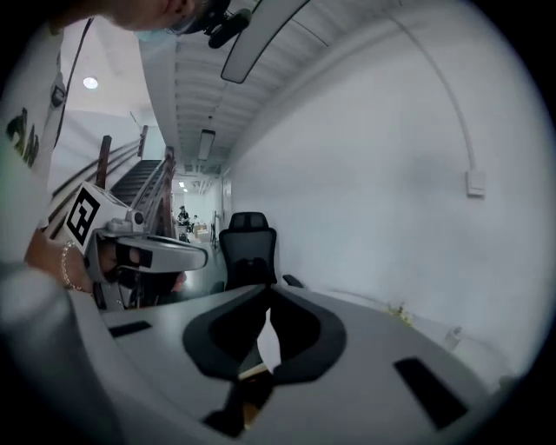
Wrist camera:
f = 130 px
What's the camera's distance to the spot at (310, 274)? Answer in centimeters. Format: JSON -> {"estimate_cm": 96.9}
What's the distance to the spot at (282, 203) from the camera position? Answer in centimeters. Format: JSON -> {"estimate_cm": 122.1}
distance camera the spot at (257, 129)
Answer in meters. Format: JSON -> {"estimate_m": 1.583}
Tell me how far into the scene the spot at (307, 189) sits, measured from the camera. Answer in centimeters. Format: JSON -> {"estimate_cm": 96.1}
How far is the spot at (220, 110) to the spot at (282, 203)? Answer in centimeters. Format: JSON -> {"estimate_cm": 167.5}
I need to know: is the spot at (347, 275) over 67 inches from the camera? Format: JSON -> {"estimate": false}
